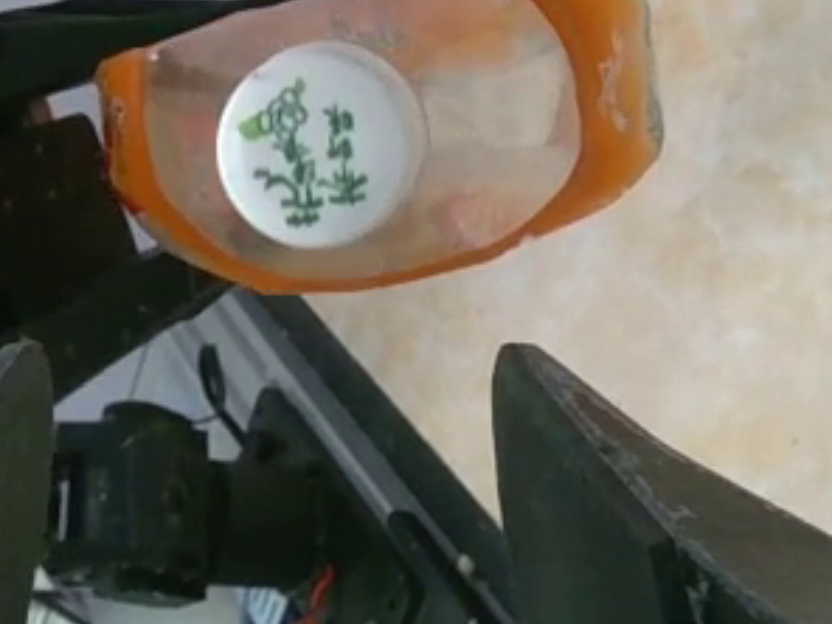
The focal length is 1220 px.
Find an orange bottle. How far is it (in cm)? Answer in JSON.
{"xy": [383, 125], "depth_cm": 17.5}
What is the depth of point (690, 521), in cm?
9.1
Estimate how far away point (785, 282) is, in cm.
39.9
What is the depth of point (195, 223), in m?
0.224
